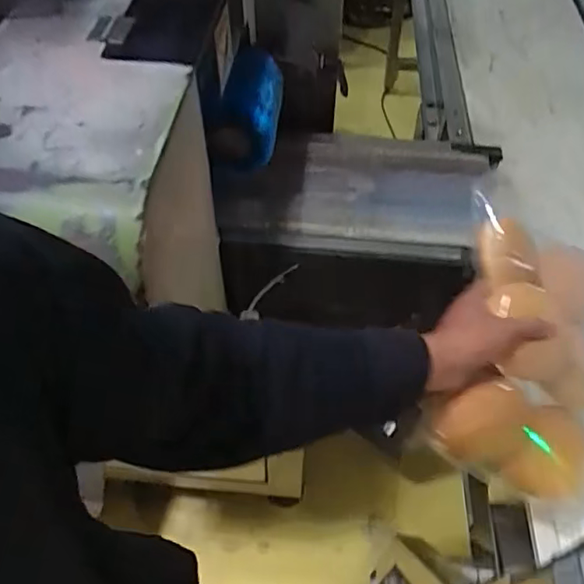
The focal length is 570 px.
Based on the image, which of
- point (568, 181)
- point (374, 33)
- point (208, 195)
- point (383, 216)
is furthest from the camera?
point (374, 33)

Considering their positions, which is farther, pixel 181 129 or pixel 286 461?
pixel 286 461

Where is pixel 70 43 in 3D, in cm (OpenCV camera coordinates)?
(-22.3, -25.1, 57.4)

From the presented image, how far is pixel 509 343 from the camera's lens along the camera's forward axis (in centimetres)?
51.7

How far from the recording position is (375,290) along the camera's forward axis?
83.0cm

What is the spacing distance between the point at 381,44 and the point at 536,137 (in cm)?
144.7

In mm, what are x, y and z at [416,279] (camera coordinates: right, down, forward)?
(175, -18, 798)

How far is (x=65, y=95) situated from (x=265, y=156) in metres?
0.28

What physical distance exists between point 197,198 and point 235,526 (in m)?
1.01

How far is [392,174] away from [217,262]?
12.71 inches

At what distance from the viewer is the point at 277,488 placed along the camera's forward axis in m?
1.22

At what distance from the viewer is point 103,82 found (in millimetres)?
557

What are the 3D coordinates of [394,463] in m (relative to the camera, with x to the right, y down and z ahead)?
(0.253, 0.424, 1.406)

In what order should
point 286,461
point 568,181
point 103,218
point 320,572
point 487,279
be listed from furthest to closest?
point 320,572
point 286,461
point 568,181
point 487,279
point 103,218

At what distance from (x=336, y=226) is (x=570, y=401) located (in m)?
0.36

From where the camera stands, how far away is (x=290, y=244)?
776 millimetres

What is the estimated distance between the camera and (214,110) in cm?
73.0

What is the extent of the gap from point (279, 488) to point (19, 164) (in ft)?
3.06

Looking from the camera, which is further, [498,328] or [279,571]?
[279,571]

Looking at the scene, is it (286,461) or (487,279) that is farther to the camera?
(286,461)

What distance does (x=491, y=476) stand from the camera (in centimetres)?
57.5

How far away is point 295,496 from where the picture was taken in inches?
48.11

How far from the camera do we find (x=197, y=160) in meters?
0.63
